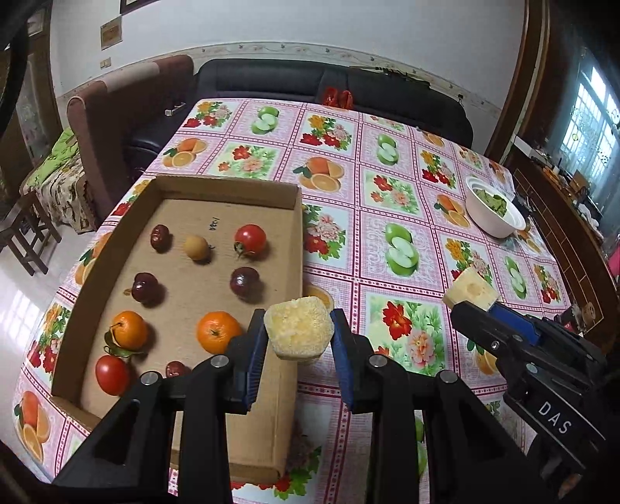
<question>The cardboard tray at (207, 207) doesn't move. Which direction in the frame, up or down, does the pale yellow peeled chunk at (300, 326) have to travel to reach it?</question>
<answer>Up</answer>
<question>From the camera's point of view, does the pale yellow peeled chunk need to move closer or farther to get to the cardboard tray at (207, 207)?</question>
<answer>Farther</answer>
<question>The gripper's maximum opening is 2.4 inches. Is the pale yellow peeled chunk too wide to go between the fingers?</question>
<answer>No</answer>
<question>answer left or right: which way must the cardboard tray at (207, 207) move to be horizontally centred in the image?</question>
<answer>Right</answer>
